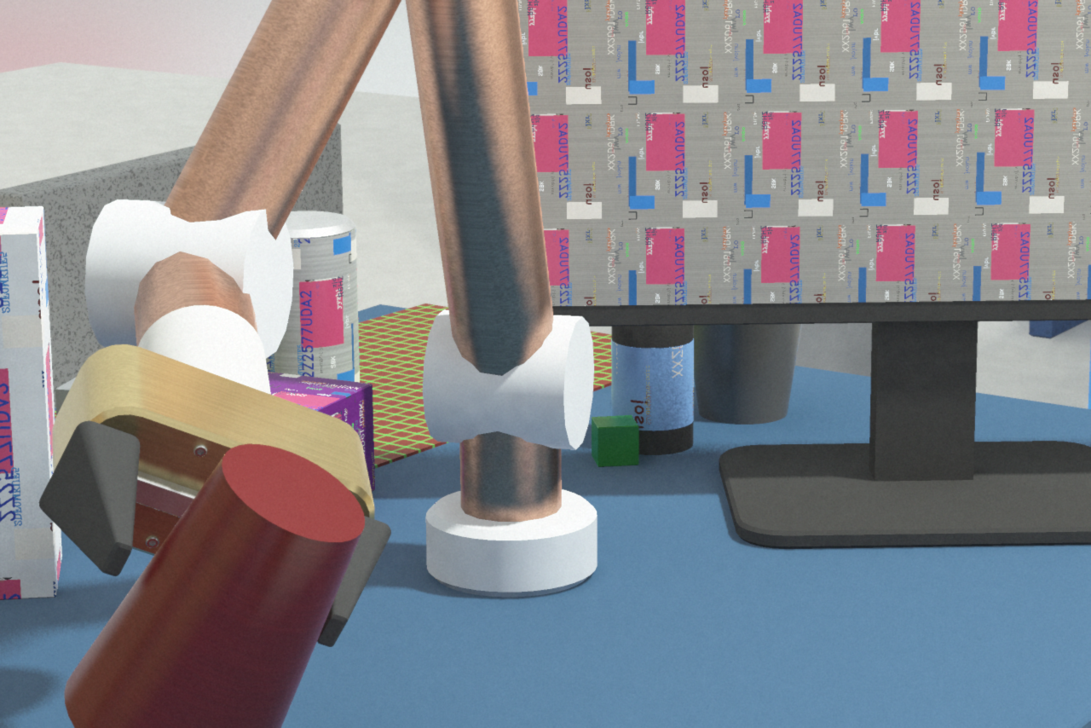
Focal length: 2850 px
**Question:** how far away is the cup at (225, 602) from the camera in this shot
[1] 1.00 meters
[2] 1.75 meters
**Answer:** [1] 1.00 meters

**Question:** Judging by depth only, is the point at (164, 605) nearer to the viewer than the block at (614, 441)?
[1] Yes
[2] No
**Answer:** [1] Yes

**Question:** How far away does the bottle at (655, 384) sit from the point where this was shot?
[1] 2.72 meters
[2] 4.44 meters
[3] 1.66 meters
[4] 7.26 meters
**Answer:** [3] 1.66 meters

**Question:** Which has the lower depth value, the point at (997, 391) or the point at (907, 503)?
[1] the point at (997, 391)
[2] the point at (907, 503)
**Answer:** [2] the point at (907, 503)

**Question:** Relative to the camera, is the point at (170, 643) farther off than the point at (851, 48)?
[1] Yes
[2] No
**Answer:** [2] No

